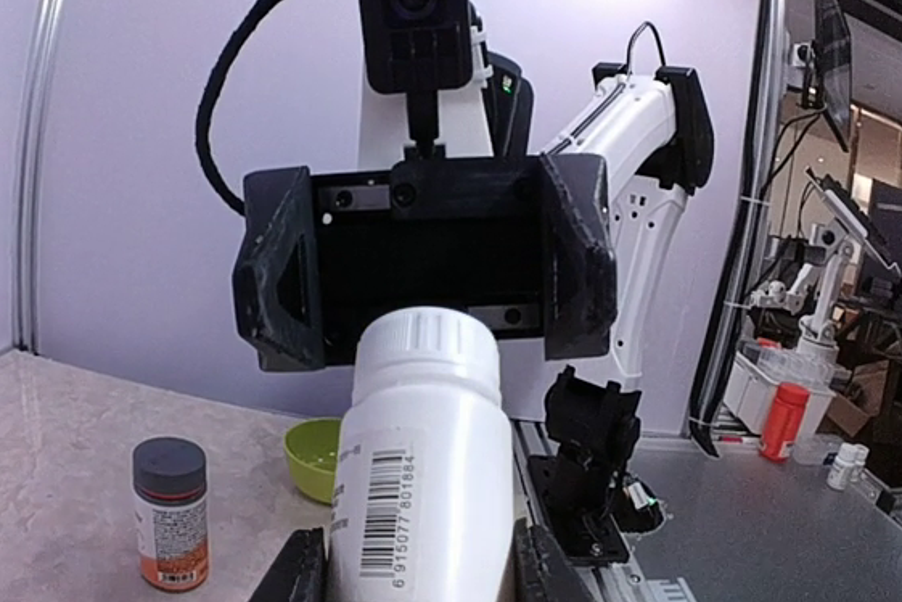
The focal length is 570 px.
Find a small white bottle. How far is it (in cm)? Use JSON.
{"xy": [425, 511], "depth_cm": 8.0}
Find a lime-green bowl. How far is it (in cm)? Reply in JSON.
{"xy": [309, 443], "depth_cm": 55.3}
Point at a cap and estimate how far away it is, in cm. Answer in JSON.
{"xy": [171, 467], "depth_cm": 33.5}
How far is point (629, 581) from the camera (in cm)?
42.1
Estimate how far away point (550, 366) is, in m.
0.75
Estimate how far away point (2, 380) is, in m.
0.58
